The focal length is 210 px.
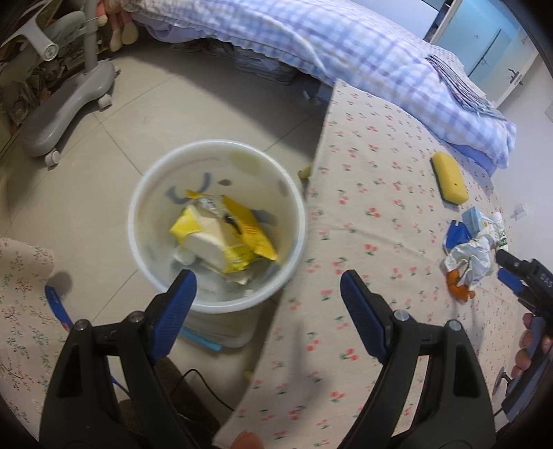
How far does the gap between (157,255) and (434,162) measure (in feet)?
1.45

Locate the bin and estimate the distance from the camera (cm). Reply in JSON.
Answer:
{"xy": [138, 207], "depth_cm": 19.1}

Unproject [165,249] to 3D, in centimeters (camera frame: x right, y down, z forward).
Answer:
(-14.6, 4.5, 27.5)

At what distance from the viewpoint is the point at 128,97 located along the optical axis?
63.7cm

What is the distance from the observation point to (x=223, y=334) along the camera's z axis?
0.32 metres

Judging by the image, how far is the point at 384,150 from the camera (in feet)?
0.89

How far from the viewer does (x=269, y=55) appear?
1.585 ft

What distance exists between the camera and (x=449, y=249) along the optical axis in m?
0.22

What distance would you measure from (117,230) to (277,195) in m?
0.46

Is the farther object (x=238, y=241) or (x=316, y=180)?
(x=238, y=241)

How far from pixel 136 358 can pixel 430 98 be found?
536 mm

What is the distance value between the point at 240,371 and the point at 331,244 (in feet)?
1.30

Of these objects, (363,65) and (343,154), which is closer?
(343,154)

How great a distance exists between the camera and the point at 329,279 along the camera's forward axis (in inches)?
7.55

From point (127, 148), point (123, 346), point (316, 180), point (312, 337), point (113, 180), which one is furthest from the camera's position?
point (127, 148)

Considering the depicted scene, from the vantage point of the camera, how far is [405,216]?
0.748ft

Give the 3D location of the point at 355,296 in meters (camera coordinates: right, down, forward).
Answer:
(0.041, 0.037, 0.089)

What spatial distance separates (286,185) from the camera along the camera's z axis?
9.10 inches
